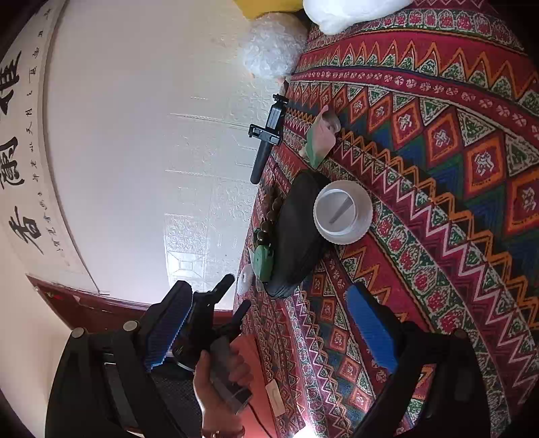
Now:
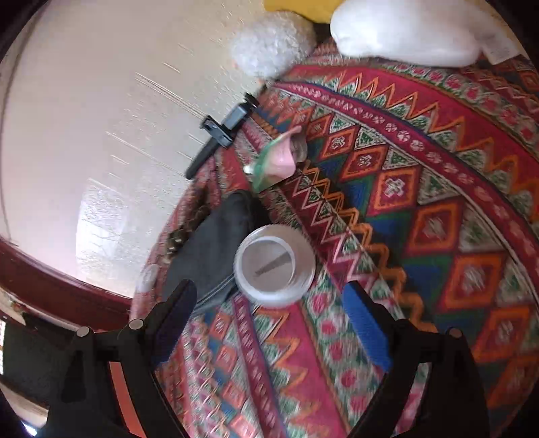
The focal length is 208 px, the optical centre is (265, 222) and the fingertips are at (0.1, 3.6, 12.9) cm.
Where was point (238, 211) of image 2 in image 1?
[306, 184]
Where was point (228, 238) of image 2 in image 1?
[304, 209]
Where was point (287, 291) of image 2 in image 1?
[357, 224]
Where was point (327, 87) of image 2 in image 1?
[333, 65]
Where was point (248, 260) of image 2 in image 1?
[321, 214]
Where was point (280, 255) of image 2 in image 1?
[344, 201]
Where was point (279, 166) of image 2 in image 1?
[324, 141]
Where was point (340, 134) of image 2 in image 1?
[357, 99]
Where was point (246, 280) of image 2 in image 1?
[326, 229]
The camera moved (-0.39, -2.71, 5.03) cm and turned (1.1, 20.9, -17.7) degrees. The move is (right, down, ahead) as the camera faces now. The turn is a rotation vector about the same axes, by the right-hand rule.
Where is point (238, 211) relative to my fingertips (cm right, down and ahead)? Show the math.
In image 1: (306, 184)
Lens distortion: small
Without the rotation = (306, 184) rotated by (-1.1, -20.9, 17.7) degrees = (239, 191)
Shift in y = 191 − 211 = -20 px
Pixels from centre = 191 − 222 = -31 px
Depth = (focal length × move down − pixels from centre × move ahead) / shift = (208 × (-2.71) − (-31) × 5.03) / (-20) = (-563.68 − (-155.93)) / (-20) = -407.75 / (-20) = 20.4 cm
Right of the camera = (x − centre x) × depth / focal length = (238 − 265) × 20.4 / 208 = -2.6 cm
Down from the camera = (y − centre y) × depth / focal length = (211 − 222) × 20.4 / 208 = -1.1 cm
Offset = (right, down, depth) − fingertips = (-2.6, -1.1, 20.4) − (0.1, 3.6, 12.9) = (-2.7, -4.7, 7.5) cm
Would the fingertips close on that exact spot? no
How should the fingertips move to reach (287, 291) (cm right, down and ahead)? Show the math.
In image 1: (357, 224)
Lens distortion: small
Without the rotation = (357, 224) rotated by (-1.1, -20.9, 17.7) degrees = (272, 242)
Shift in y = 242 − 291 = -49 px
Pixels from centre = 242 − 222 = 20 px
Depth = (focal length × move down − pixels from centre × move ahead) / shift = (208 × (-2.71) − 20 × 5.03) / (-49) = (-563.68 − 100.6) / (-49) = -664.28 / (-49) = 13.6 cm
Right of the camera ≈ 1.5 cm
Down from the camera ≈ 4.7 cm
Offset = (right, down, depth) − fingertips = (1.5, 4.7, 13.6) − (0.1, 3.6, 12.9) = (1.4, 1.1, 0.7) cm
Would the fingertips close on that exact spot? maybe
